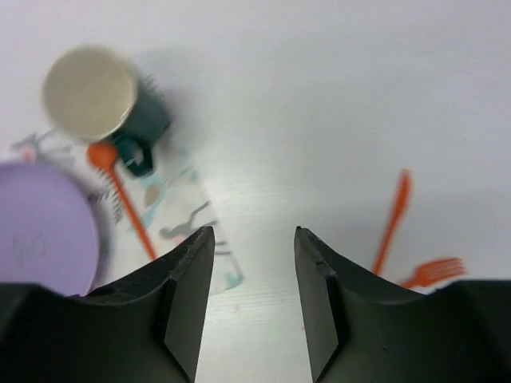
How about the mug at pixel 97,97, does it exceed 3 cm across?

Yes.

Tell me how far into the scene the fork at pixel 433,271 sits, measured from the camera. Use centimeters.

33.4 cm.

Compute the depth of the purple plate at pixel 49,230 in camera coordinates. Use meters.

0.365 m.

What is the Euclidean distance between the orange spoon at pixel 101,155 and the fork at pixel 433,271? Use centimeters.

39.0 cm.

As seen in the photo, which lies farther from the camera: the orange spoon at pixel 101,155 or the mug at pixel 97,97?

The orange spoon.

